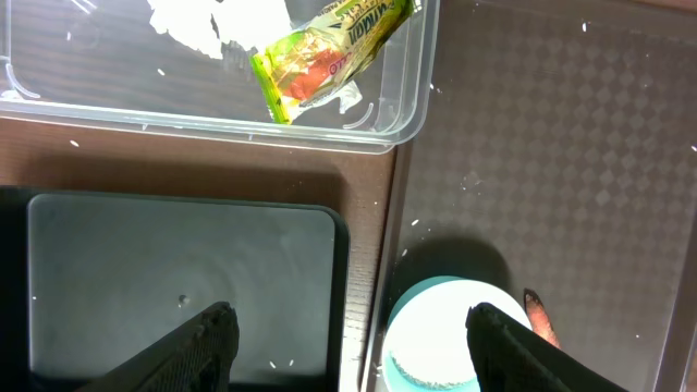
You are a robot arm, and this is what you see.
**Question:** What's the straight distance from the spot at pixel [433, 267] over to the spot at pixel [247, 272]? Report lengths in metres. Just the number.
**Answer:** 0.16

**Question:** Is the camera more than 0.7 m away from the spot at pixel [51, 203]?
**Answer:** no

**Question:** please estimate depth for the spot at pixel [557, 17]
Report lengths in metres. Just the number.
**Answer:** 0.30

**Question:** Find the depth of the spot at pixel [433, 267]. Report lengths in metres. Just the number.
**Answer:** 0.31

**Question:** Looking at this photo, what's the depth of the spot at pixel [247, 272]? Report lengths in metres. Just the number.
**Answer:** 0.30

